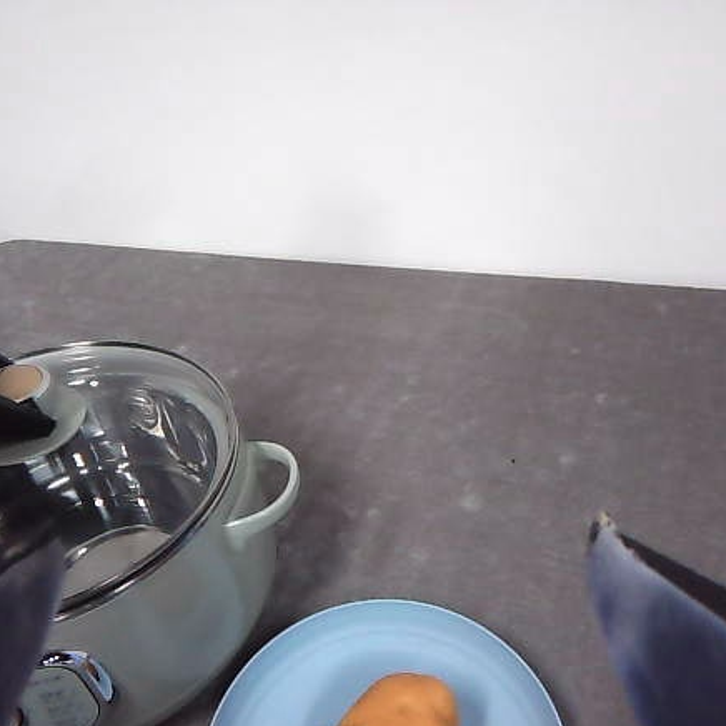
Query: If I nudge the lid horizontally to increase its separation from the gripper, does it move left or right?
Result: left
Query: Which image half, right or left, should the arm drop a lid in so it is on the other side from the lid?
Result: right
